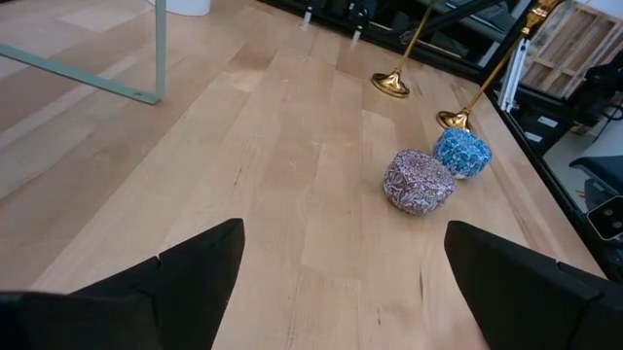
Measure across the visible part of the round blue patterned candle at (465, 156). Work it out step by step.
Physical size ≈ 6.2 cm
Edges: (443, 134), (480, 171)
Size in the image = √((480 - 443)² + (171 - 134)²) = 52 px
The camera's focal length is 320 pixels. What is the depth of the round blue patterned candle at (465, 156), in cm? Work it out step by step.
Distance from the camera = focal length × physical size / size in the image = 320 × 6.2 / 52 = 38.2 cm
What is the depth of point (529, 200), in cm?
40.9
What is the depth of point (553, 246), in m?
0.351
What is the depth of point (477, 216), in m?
0.346
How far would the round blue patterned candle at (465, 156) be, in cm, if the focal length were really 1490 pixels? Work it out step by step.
Distance from the camera = focal length × physical size / size in the image = 1490 × 6.2 / 52 = 177.7 cm
